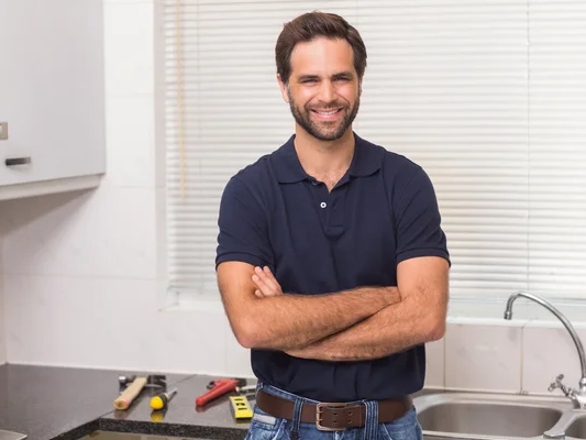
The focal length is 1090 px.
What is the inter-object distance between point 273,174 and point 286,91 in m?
0.18

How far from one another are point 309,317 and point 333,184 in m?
0.30

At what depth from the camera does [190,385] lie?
3144 mm

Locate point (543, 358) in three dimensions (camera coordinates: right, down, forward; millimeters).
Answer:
(689, 379, 2985)

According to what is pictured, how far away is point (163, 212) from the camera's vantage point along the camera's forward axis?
11.0ft

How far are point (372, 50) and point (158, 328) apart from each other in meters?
1.06

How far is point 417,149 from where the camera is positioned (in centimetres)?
313

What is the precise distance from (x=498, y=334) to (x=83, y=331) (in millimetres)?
1280

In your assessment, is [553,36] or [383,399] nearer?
[383,399]

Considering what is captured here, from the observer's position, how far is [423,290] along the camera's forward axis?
2.20 metres

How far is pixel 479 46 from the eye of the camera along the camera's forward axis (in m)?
3.07

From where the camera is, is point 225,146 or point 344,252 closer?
point 344,252

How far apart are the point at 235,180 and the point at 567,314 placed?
4.04 feet

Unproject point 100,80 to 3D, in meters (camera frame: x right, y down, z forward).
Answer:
(-0.58, -0.42, 3.29)

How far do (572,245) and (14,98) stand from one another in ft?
5.15

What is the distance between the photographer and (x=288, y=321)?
215 cm

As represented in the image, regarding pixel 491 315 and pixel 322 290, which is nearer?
pixel 322 290

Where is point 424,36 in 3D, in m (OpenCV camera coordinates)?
(0.38, -0.52, 3.11)

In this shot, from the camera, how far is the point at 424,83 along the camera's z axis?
3.12 metres

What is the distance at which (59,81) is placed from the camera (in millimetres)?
3058

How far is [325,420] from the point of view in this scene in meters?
2.16
